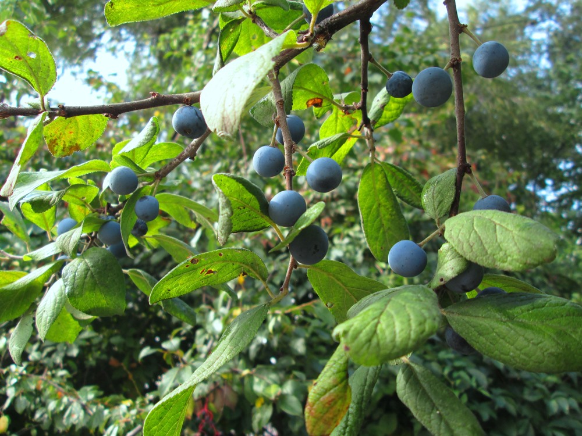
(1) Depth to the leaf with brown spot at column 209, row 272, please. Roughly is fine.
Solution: The camera is 22 centimetres from the leaf with brown spot at column 209, row 272.
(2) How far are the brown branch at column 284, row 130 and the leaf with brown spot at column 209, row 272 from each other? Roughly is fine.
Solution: The distance is about 5 centimetres.
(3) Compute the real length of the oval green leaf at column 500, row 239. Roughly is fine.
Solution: It's about 3 centimetres long.
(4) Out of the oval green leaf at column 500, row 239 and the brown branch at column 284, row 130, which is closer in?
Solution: It's the oval green leaf.
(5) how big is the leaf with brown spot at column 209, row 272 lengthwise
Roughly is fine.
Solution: Maybe 4 centimetres.
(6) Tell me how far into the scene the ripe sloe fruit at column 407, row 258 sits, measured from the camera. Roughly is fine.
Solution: 22 centimetres or so.
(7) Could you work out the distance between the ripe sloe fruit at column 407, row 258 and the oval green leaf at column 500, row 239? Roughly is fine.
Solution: Around 5 centimetres.
